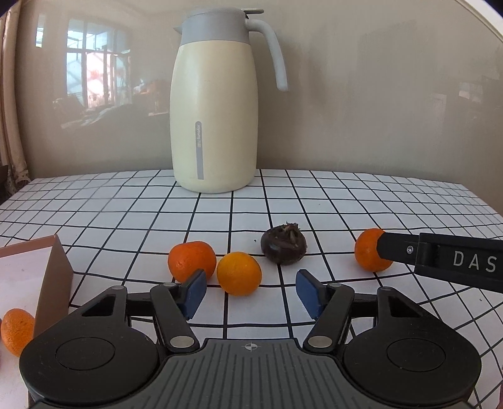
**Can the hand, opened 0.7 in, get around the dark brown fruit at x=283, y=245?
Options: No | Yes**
No

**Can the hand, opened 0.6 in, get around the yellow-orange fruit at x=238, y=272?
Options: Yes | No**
No

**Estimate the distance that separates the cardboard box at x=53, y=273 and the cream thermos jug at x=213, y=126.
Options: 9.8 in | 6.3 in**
9.8 in

